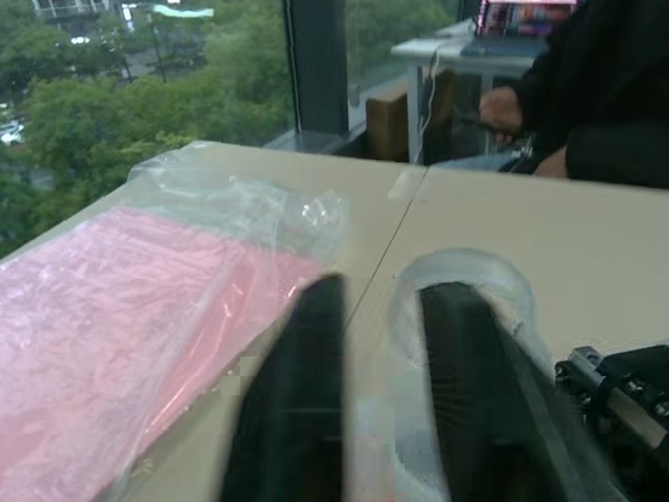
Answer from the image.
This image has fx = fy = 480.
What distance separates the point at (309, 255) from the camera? 43.3 cm
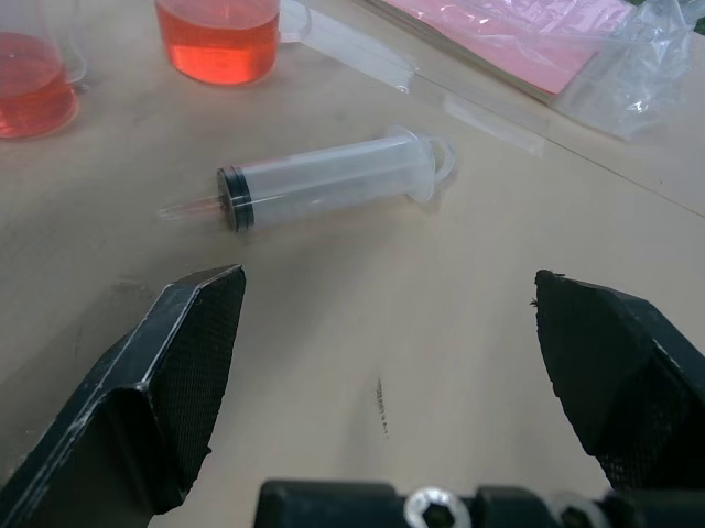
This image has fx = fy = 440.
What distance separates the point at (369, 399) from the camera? 20.2 cm
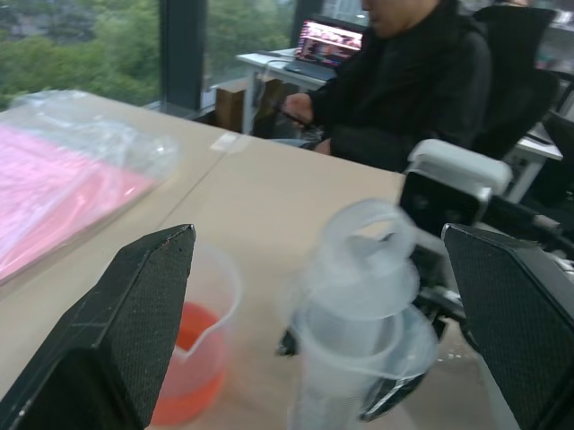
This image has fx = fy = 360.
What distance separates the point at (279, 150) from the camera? 65.7 cm
